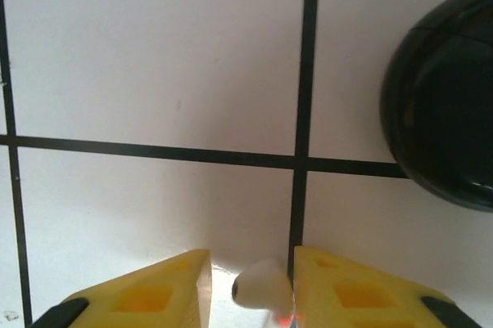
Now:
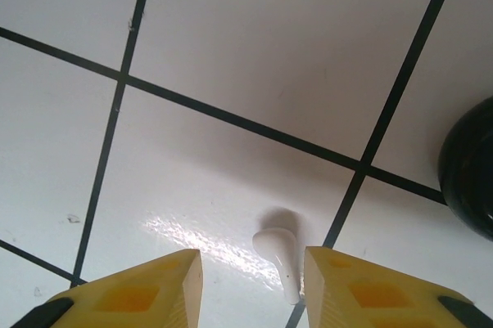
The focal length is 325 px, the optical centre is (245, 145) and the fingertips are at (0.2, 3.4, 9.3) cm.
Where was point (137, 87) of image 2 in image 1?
[30, 146]
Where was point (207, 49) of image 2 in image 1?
[87, 80]
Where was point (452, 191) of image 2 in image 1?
[404, 155]
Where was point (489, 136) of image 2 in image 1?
[423, 76]
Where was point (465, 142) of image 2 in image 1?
[398, 90]
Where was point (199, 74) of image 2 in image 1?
[87, 110]
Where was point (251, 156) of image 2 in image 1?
[170, 187]
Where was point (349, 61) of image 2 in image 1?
[240, 42]
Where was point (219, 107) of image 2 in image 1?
[118, 141]
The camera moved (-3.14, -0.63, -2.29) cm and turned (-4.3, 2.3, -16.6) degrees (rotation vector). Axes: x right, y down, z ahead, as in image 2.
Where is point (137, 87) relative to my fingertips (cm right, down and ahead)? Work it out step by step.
Match in image 1: (30, 146)
Lens distortion: small
Corrected for the turn = (30, 146) rotated by (4.3, -2.3, 16.6) degrees = (21, 56)
Parallax in x = 21 − 137 = -116 px
Pixels from centre = 21 − 245 = -224 px
Depth = (focal length × move right − pixels from centre × move ahead) / parallax = (325 × (-3.14) − (-224) × (-2.29)) / (-116) = (-1020.5 − 512.96) / (-116) = -1533.46 / (-116) = 13.2 cm
Right of the camera = (x − centre x) × depth / focal length = (137 − 245) × 13.2 / 325 = -4.4 cm
Down from the camera = (y − centre y) × depth / focal length = (87 − 145) × 13.2 / 325 = -2.4 cm
From the fingertips = (right, down, depth) − fingertips = (-4.4, -2.4, 13.2) − (0.2, 3.4, 9.3) = (-4.6, -5.8, 3.9) cm
If I closed now, would that point be between the fingertips? no
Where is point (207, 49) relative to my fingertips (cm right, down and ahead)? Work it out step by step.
Match in image 1: (87, 80)
Lens distortion: small
Corrected for the turn = (87, 80) rotated by (4.3, -2.3, 16.6) degrees = (97, 6)
Parallax in x = 97 − 207 = -110 px
Pixels from centre = 97 − 245 = -148 px
Depth = (focal length × move right − pixels from centre × move ahead) / parallax = (325 × (-3.14) − (-148) × (-2.29)) / (-110) = (-1020.5 − 338.92) / (-110) = -1359.42 / (-110) = 12.4 cm
Right of the camera = (x − centre x) × depth / focal length = (207 − 245) × 12.4 / 325 = -1.4 cm
Down from the camera = (y − centre y) × depth / focal length = (49 − 145) × 12.4 / 325 = -3.7 cm
From the fingertips = (right, down, depth) − fingertips = (-1.4, -3.7, 12.4) − (0.2, 3.4, 9.3) = (-1.6, -7.1, 3.1) cm
If I closed now, would that point be between the fingertips? no
